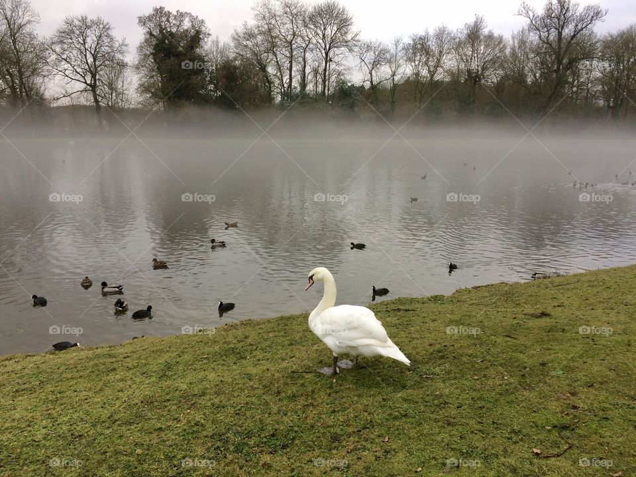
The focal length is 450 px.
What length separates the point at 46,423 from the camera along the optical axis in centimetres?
530

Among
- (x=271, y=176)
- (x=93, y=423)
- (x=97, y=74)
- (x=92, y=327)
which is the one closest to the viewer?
(x=93, y=423)

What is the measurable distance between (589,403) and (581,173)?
4402 centimetres

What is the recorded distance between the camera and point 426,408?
5238 millimetres

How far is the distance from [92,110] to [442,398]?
282 feet

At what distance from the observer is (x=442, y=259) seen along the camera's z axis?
16.3 metres

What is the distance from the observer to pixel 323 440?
484 centimetres

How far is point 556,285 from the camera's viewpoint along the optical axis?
36.1 feet

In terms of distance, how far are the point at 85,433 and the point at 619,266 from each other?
15.1 metres

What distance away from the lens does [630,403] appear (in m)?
4.99

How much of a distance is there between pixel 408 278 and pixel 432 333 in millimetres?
6862

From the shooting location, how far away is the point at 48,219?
71.7ft

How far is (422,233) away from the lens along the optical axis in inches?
794

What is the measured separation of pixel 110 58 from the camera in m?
75.0

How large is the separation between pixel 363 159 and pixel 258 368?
51.5 metres

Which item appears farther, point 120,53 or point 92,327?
point 120,53

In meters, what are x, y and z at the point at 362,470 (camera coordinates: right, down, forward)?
(0.43, 2.24, 4.37)

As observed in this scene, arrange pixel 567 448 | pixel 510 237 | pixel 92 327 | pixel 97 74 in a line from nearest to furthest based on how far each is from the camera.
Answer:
pixel 567 448 < pixel 92 327 < pixel 510 237 < pixel 97 74

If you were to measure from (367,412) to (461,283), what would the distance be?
9366 mm

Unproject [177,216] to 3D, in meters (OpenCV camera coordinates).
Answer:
(-7.30, -1.16, 23.53)

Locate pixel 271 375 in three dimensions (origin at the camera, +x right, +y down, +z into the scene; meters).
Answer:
(-0.65, 1.90, 6.26)

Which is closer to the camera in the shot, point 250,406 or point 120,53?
point 250,406

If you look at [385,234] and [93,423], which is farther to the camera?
[385,234]
